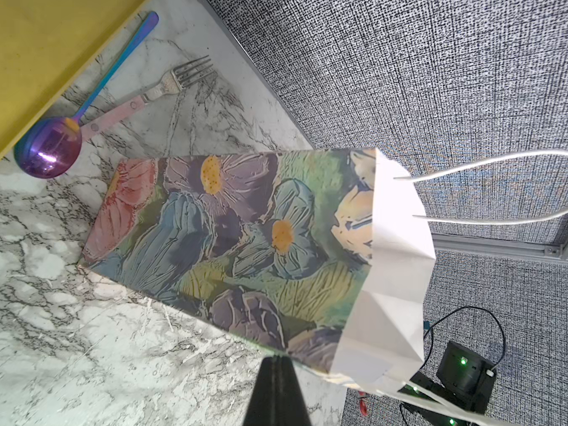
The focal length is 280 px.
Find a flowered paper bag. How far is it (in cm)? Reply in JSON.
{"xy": [247, 239], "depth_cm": 15.9}
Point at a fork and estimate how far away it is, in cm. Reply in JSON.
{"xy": [182, 76], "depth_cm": 35.0}
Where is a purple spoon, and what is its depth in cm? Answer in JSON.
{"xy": [48, 148], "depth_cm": 23.7}
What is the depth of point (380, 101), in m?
0.495
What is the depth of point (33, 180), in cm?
24.1
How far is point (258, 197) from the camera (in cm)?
16.5
